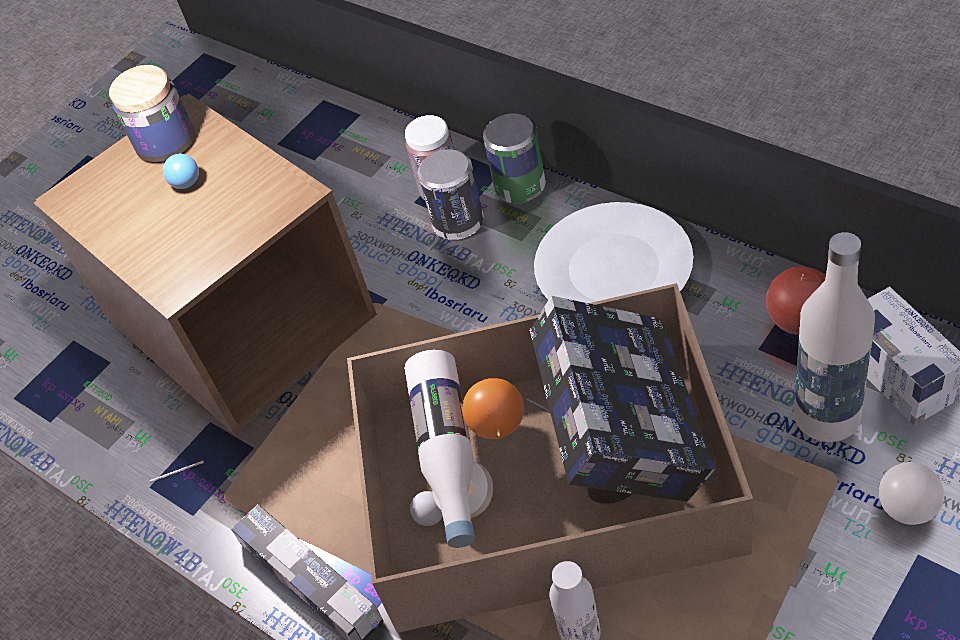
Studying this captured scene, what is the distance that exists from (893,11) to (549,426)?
6.684 feet

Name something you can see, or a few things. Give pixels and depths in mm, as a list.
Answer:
- bottle (573, 603): 1217 mm
- ball (911, 493): 1282 mm

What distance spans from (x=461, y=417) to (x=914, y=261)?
0.605m

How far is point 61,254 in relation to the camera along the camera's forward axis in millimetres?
1814

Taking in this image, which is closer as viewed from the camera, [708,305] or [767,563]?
[767,563]

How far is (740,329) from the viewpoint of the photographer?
60.10 inches

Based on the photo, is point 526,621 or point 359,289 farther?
point 359,289

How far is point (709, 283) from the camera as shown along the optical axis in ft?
5.185

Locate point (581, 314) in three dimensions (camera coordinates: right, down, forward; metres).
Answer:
(0.114, -0.006, 1.366)

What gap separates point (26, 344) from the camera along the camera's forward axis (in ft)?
5.612

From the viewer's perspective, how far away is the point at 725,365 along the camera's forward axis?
149.6 cm

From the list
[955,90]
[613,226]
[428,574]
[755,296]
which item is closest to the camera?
[428,574]

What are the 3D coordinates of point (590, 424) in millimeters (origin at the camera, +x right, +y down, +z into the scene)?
(113, 107, 1241)

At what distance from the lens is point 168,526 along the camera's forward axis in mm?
1482

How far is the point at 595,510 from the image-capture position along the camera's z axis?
54.96 inches

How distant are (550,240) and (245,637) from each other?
106.3 cm

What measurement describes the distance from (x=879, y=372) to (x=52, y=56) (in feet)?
9.230

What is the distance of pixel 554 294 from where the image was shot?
1.590 metres
